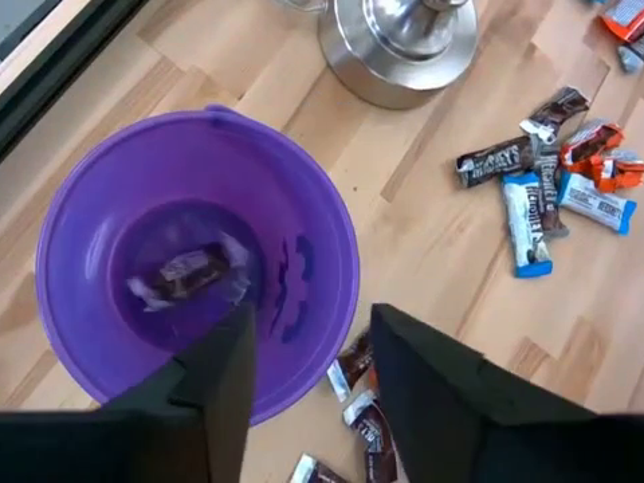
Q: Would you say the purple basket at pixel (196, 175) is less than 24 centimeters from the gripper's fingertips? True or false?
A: True
